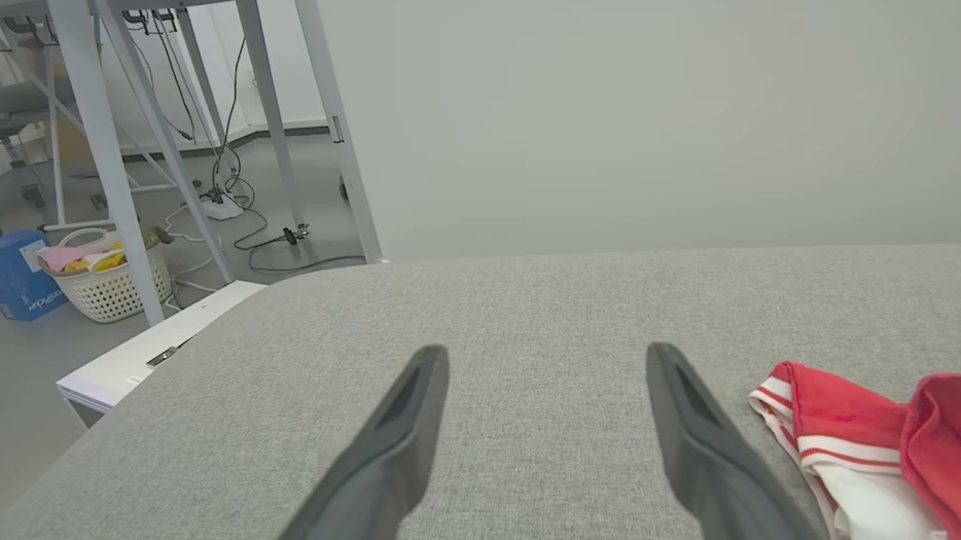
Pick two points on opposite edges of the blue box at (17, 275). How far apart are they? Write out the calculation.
Physical span: about 22.1 cm
Opposite edges: (1, 237), (36, 317)
Apparent span = sqrt((36 - 1)^2 + (317 - 237)^2) = 87 px
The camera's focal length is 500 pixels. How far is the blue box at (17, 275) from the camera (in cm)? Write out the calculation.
Distance = focal length * physical span / apparent span = 500 * 22.1 / 87 = 127.0 cm
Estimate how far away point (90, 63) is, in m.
0.832
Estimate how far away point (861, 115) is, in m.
0.577
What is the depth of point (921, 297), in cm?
35.1
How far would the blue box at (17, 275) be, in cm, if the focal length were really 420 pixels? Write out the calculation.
Distance = focal length * physical span / apparent span = 420 * 22.1 / 87 = 106.7 cm
